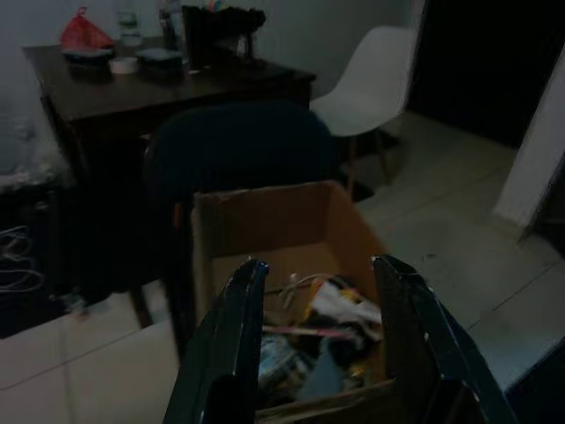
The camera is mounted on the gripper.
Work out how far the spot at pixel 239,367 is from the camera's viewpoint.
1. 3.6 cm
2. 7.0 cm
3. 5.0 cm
2.

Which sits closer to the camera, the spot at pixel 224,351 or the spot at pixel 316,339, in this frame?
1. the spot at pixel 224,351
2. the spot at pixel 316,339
1.

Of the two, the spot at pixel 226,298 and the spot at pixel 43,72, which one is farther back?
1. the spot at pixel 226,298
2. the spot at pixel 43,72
2.

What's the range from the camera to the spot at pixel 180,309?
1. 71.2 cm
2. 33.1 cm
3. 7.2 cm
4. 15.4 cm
1.

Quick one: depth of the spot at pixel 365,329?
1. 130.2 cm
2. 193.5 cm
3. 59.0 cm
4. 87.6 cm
3.

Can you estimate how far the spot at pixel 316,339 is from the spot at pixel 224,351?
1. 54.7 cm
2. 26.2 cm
1.

